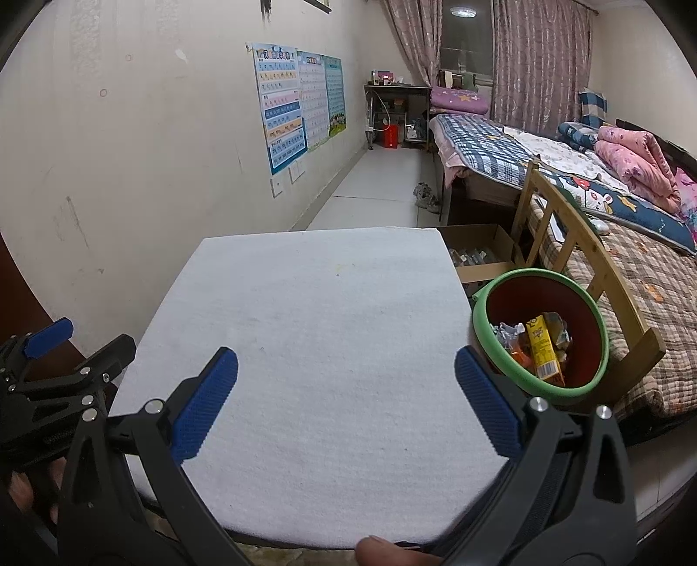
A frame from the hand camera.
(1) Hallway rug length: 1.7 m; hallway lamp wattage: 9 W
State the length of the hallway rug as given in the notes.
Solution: The hallway rug is 1.7 m long.
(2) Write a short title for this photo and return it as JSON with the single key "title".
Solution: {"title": "Robot Gripper Over a Bare Table in a Bedroom"}
(3) Could you tell me how far apart the cardboard box seen at x=477, y=253 and the spot at x=263, y=183 really are?
Solution: Approx. 89.3 centimeters
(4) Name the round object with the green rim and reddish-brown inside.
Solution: A trash bin
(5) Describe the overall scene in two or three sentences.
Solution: A gripper with blue pads reaches over an empty white-covered table in a narrow bedroom. Beds with patterned bedding line the right side, and colorful posters hang on the wall to the left. At the far end, patterned curtains hang by a window near a small desk.
